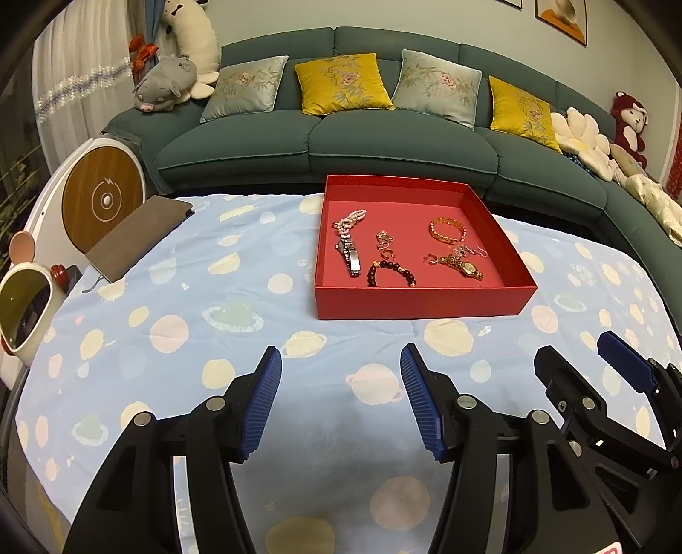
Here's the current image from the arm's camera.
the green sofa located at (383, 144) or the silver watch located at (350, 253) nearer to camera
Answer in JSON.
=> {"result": "silver watch"}
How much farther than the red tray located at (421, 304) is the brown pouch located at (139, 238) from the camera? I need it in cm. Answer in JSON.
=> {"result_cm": 10.0}
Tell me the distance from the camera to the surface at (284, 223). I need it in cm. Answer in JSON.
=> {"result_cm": 38.0}
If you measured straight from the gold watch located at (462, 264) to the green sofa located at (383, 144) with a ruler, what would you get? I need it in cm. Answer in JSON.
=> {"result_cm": 67.7}
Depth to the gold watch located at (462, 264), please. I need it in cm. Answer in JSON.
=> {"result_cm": 31.2}
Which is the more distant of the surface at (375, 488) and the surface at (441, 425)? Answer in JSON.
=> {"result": "surface at (375, 488)"}
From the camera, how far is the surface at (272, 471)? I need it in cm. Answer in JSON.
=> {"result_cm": 16.6}
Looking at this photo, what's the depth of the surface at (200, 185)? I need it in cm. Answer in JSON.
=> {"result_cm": 98.0}
